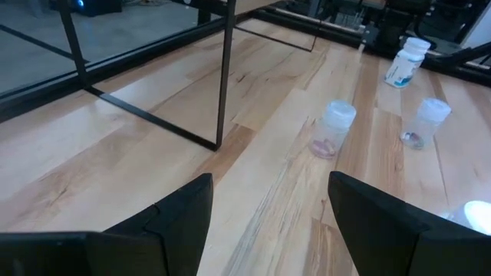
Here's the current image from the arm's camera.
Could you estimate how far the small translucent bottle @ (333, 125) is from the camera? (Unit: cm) Approximately 26.3 centimetres.
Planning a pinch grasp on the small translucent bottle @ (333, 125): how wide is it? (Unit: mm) Maybe 35 millimetres.
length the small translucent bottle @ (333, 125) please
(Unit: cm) My estimate is 6.9 centimetres.
